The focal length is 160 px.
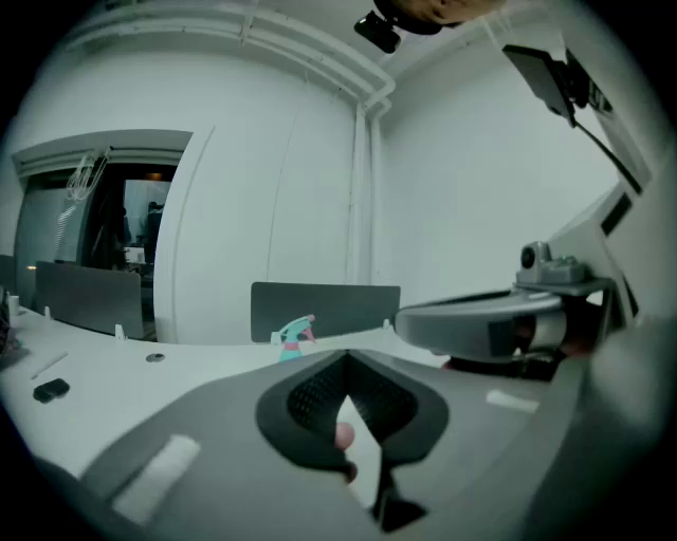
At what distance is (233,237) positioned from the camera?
761 millimetres

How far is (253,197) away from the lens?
0.812m

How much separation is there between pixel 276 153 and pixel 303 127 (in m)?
0.377

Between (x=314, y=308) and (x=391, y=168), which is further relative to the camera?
(x=391, y=168)

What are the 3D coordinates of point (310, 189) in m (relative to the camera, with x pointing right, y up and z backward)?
(-0.204, 0.545, -1.005)

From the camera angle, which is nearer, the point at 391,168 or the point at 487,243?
the point at 487,243

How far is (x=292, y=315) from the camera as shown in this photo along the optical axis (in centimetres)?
65.1

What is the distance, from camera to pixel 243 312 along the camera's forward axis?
0.782 metres

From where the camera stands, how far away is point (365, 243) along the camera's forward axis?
1236 millimetres

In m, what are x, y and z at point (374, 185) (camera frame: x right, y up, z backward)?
(0.302, 0.742, -1.288)

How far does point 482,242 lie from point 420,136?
101.7 cm

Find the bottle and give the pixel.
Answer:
(296, 336)

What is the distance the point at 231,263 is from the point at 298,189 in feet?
2.026

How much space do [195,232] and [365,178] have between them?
1.324 meters

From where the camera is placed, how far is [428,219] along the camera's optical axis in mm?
926

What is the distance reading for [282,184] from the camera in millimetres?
903

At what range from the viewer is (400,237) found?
3.578ft

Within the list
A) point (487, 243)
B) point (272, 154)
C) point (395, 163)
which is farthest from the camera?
point (395, 163)
